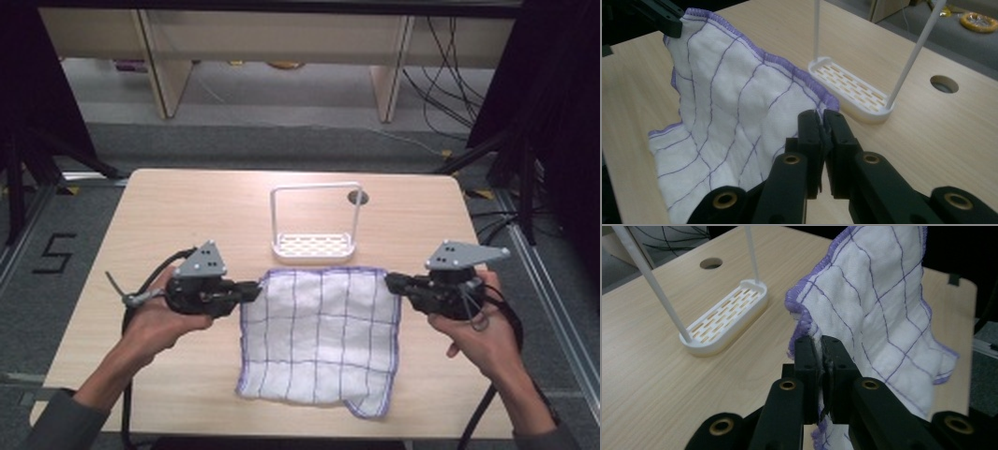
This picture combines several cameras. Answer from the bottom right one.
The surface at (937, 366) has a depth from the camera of 26.3 centimeters.
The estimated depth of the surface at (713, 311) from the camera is 33.1 centimeters.
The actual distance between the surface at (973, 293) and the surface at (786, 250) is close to 40.8 centimeters.
